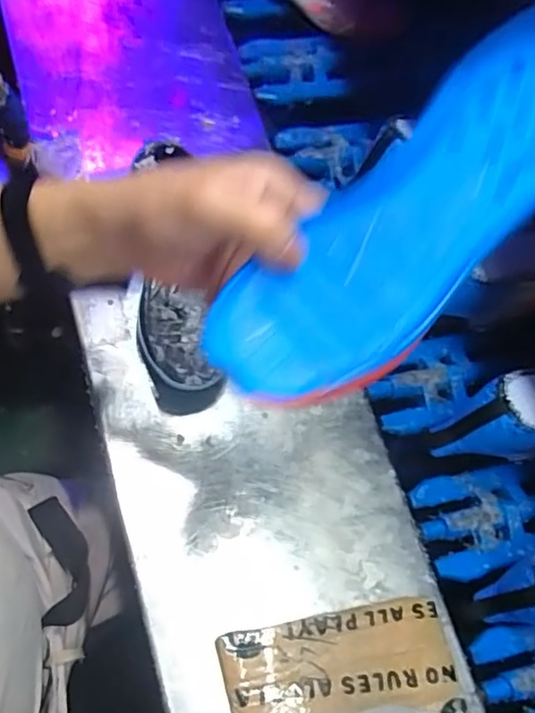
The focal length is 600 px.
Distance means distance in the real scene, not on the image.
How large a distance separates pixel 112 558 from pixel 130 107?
0.484m

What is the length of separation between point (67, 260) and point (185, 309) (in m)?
0.182

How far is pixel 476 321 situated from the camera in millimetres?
670

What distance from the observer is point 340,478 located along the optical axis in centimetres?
52.3

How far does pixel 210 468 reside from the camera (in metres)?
0.506

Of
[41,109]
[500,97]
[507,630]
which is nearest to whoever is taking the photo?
[500,97]

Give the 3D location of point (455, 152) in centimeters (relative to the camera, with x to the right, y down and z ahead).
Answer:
(9.5, -10.1, 36.4)

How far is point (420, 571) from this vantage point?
49.7cm

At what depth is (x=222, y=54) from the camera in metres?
0.765

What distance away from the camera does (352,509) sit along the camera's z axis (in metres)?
0.512

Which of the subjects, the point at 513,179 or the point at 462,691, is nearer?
the point at 513,179

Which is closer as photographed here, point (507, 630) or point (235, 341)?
point (235, 341)

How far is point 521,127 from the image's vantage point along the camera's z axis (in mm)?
370

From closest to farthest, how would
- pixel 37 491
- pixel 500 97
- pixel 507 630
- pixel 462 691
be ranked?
pixel 500 97
pixel 462 691
pixel 507 630
pixel 37 491

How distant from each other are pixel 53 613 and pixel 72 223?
0.321 metres

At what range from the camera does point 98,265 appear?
37.9 cm

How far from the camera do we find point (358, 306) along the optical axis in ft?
1.140

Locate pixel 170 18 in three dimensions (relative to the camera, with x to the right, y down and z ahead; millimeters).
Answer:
(-120, -377, 780)

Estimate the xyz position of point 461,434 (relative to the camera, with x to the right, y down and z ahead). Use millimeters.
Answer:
(167, 75, 556)

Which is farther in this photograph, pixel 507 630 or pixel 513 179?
pixel 507 630

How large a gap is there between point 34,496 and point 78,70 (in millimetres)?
464

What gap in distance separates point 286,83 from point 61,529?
595mm

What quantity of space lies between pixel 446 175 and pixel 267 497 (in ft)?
0.878
